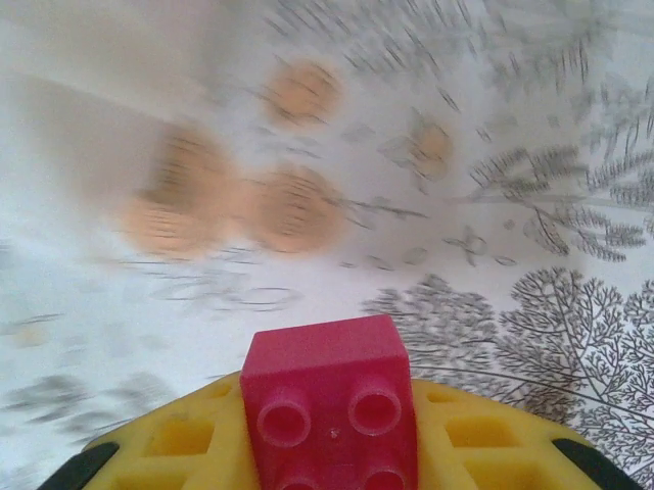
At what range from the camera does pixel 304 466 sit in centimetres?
7.4

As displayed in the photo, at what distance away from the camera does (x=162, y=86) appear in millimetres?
132

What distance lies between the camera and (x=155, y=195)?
13.8 centimetres

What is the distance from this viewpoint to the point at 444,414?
0.071 metres

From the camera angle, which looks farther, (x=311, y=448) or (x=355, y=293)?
(x=355, y=293)

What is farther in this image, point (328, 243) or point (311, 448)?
point (328, 243)

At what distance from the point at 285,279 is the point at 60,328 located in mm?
87

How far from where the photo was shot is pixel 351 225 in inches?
5.31

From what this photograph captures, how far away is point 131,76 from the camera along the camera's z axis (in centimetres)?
13.2

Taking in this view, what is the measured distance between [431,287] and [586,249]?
0.170 ft

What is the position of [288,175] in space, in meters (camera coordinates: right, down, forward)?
(-0.014, -0.023, 0.134)

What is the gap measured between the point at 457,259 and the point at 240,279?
0.075 meters

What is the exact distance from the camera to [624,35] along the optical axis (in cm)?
12.2

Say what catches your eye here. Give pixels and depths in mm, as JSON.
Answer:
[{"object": "magenta lego", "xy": [332, 408], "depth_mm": 73}]

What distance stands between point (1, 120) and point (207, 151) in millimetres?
74

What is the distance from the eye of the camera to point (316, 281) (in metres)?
0.138

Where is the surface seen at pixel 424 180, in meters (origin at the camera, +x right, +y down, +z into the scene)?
(0.031, -0.021, 0.131)
